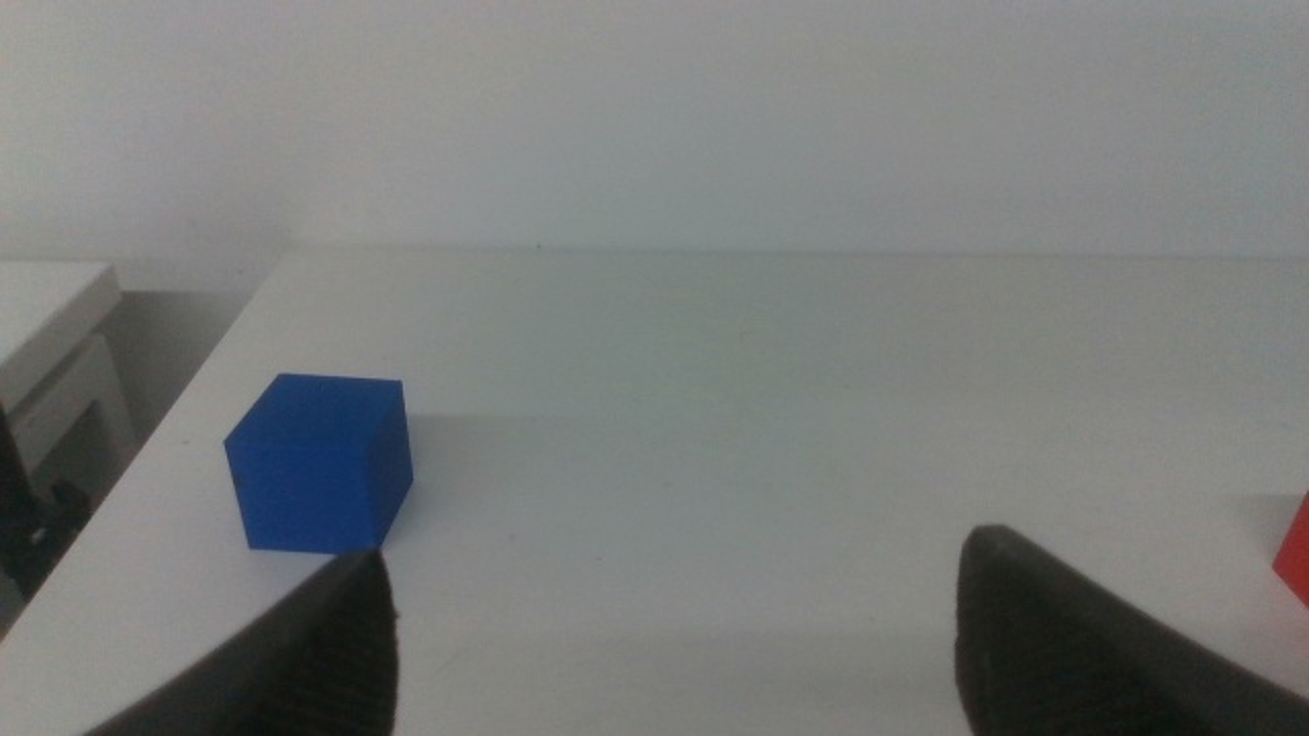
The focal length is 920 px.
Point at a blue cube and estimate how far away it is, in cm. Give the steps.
Location: (320, 463)
Endpoints: (230, 464), (410, 464)
Size in pixels = 410 − 230 = 180 px
Physical size ≈ 7.0 cm
Distance = focal length × physical size ÷ size in pixels = 920 × 7.0 ÷ 180 = 35.8 cm
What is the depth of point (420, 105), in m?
0.588
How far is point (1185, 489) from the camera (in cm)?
40.9
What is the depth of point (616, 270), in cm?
61.2
